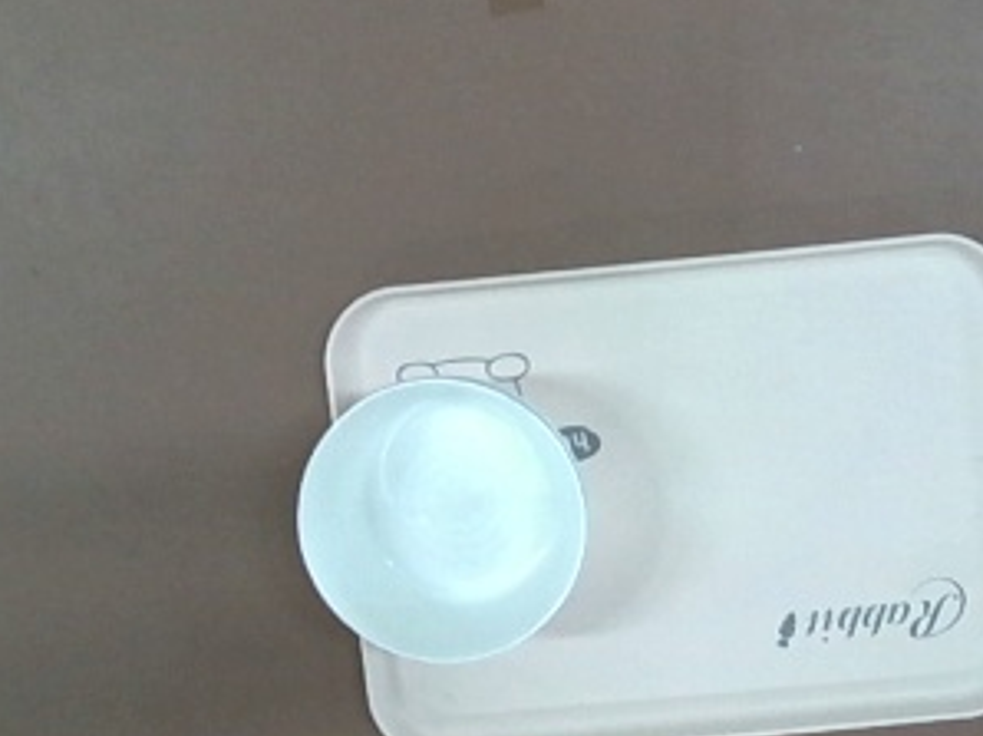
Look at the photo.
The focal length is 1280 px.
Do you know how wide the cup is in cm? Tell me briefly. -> 11.8cm or so.
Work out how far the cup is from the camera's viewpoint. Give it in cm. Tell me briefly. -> Looks like 56.5cm.
